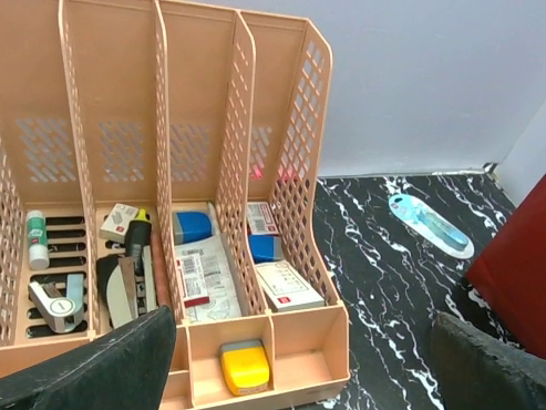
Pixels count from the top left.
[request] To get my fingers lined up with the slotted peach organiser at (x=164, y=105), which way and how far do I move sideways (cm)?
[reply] 13.4 centimetres to the left
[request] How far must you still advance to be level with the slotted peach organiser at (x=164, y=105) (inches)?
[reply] 11.7 inches
